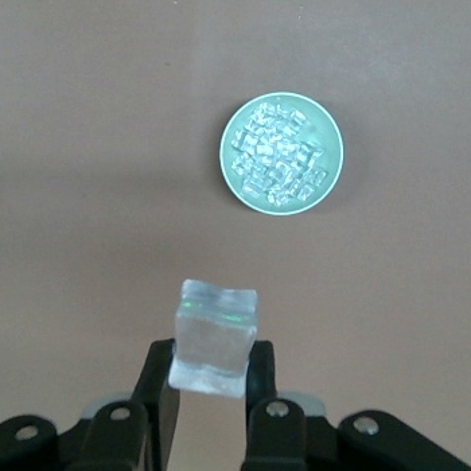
If both were moved onto an empty tray, which would take up less of its surface, the pale green round bowl at [320, 133] or the ice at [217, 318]?
the ice
If a robot planned a grasp for the ice assuming it was the size of the pale green round bowl at [320, 133], would it underestimate or overestimate the object's width?
overestimate
Panning which way, left or right, would be a mistake if you want the pale green round bowl at [320, 133] centred in the shot?
left
If a marble started at the pale green round bowl at [320, 133] and rolled straight toward the right edge of the photo, would it cross the photo's centre line?
no
